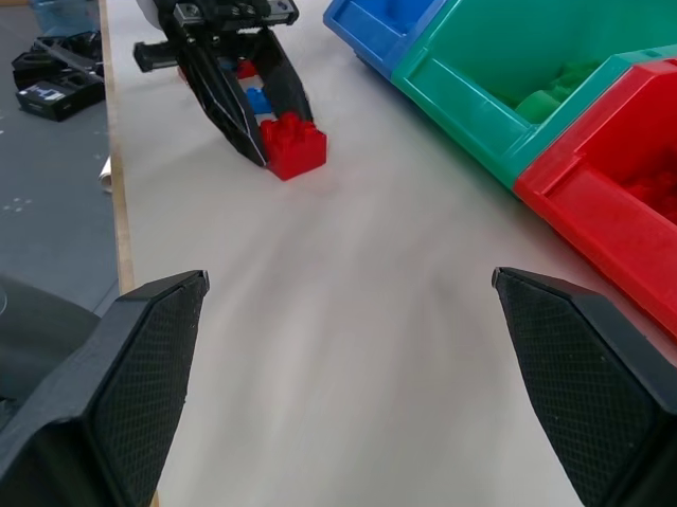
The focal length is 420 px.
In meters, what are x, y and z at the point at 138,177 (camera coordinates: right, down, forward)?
(-0.118, -0.045, 0.244)

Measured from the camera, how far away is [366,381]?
156 millimetres

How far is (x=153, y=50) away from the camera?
0.231m

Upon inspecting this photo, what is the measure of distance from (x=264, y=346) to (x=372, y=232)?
8.2 cm

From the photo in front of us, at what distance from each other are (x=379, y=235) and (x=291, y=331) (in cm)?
7.1

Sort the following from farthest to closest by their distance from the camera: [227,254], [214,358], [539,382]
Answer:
1. [227,254]
2. [214,358]
3. [539,382]

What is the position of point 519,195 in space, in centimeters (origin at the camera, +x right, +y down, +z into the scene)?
(8.8, -2.8, 20.4)

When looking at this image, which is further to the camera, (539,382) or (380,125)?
(380,125)

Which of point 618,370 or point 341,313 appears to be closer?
point 618,370

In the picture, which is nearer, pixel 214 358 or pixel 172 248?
pixel 214 358

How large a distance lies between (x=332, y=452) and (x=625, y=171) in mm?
188

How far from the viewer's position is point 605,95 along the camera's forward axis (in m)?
0.180

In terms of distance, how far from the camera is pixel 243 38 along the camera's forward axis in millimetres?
257

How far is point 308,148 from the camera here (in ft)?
0.769

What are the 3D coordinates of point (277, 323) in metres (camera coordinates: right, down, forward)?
(-0.026, 0.029, 0.175)

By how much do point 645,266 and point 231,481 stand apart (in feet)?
0.561

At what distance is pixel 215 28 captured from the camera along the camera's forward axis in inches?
8.90

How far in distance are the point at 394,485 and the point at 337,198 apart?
0.485 ft

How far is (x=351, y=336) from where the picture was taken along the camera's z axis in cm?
17.0

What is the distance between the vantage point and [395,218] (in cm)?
22.2

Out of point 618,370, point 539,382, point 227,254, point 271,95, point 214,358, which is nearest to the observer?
point 618,370

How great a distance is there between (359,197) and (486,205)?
69 millimetres

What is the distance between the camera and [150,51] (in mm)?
231
